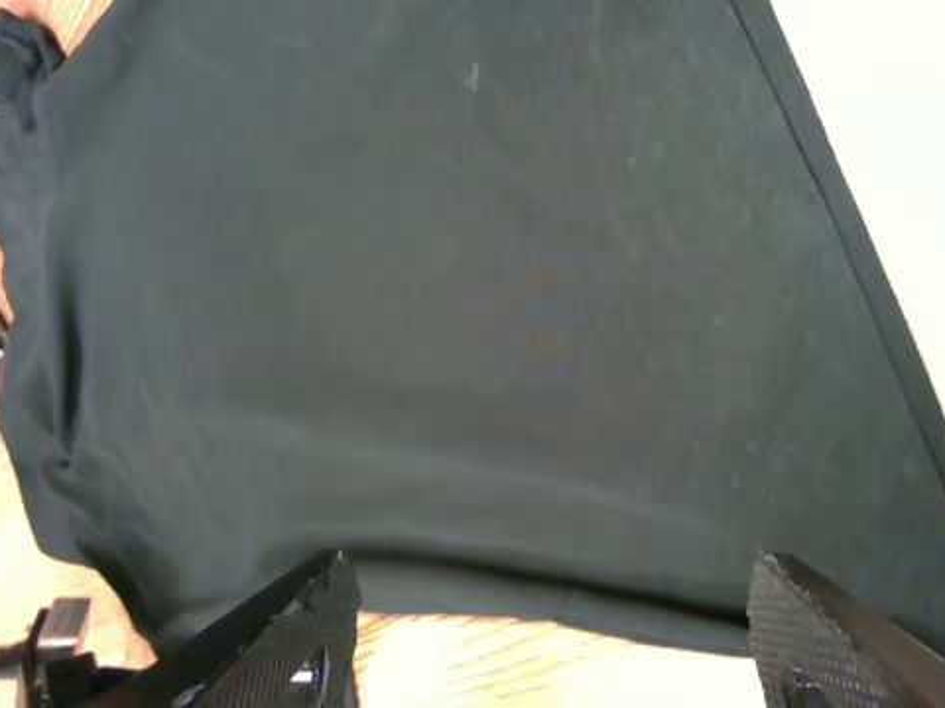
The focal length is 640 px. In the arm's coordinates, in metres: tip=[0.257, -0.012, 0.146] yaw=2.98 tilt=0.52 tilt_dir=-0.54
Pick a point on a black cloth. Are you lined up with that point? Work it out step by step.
Black cloth: at (459, 321)
Going straight down, the gripper lands at: (758, 358)
Error right in the image ≈ -0.133 m
Error up in the image ≈ 0.000 m
Image right, in the arm's axes = (cos(yaw), sin(yaw)) = (cos(2.98), sin(2.98)) = (-0.987, 0.161)
Image up, in the arm's axes = (-sin(yaw), cos(yaw)) = (-0.161, -0.987)
Move = error right × image right + error up × image up = -0.133 × (-0.987, 0.161) + 0.000 × (-0.161, -0.987) = (0.131, -0.021) m
Target = tip + move = (0.257, -0.012) + (0.131, -0.021) = (0.388, -0.033) m
Distance to move = √(0.131² + (-0.021)²) = 0.133 m
Lined up (within 0.02 m)? 0.133 ≥ 0.02, so no
